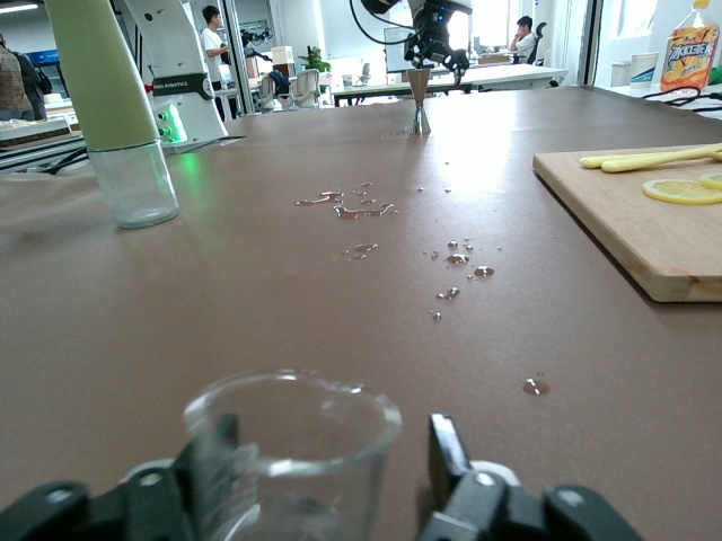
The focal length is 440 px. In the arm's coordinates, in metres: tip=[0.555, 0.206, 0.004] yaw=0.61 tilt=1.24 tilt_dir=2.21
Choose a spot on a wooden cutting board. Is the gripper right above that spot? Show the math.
Wooden cutting board: pixel (666, 242)
Where the gripper would land: (339, 455)
Gap right in the image ≈ 0.203 m
Gap up in the image ≈ 0.126 m
Image right, in the arm's axes = (cos(yaw), sin(yaw)) = (cos(0.61), sin(0.61)) = (0.820, 0.573)
Image up, in the arm's axes = (-sin(yaw), cos(yaw)) = (-0.573, 0.820)
Move = gap right * image right + gap up * image up = 0.203 * (0.820, 0.573) + 0.126 * (-0.573, 0.820) = (0.094, 0.220) m
Goal = tip + move = (0.555, 0.206) + (0.094, 0.220) = (0.649, 0.426) m
Distance to move = sqrt(0.094^2 + 0.220^2) = 0.239 m
Lined up (within 0.02 m)? 0.239 >= 0.02, so no
